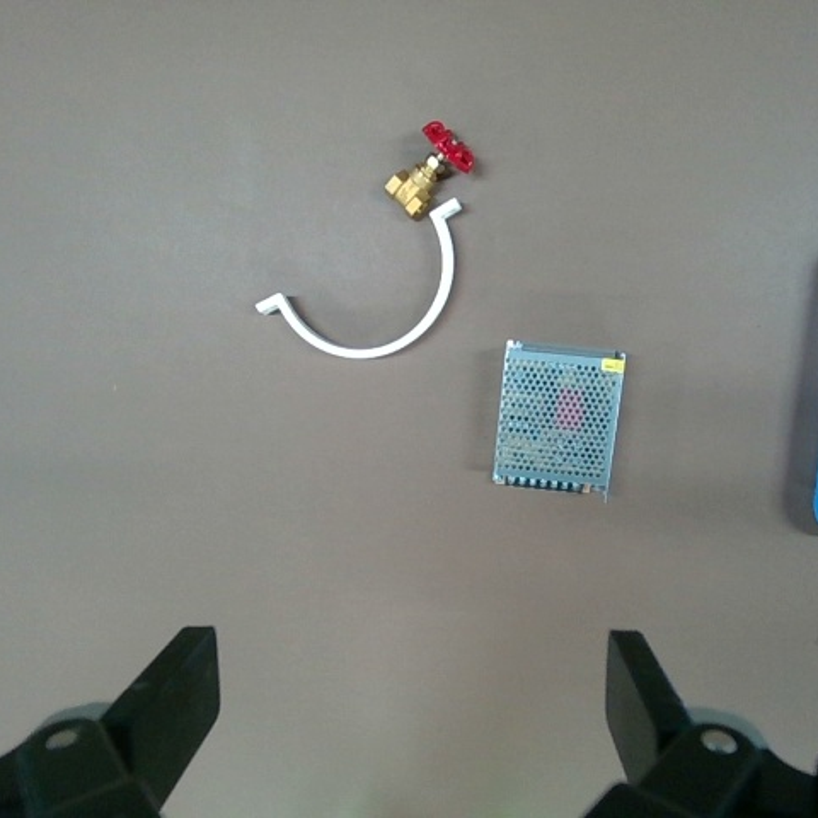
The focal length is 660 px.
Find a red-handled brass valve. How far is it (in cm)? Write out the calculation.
Location: (411, 186)
Endpoints: (396, 199), (455, 140)
Apparent size = √((455 - 396)² + (199 - 140)²) = 83 px
Real size ≈ 6.9 cm
Distance from the camera = focal length × real size / apparent size = 660 × 6.9 / 83 = 54.9 cm
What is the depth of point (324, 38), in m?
0.559
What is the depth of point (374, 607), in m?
0.640
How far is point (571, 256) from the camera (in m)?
0.575
